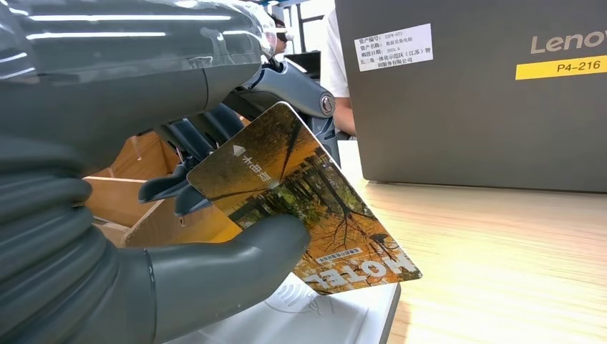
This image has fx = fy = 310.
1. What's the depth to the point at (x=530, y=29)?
Depth: 19.5cm.
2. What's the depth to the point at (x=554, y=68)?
Depth: 20.0cm.
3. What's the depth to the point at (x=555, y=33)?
Depth: 19.1cm.
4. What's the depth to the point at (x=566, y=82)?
Depth: 20.1cm.
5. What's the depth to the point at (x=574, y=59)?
Depth: 19.3cm.
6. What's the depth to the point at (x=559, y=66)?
Depth: 19.8cm.
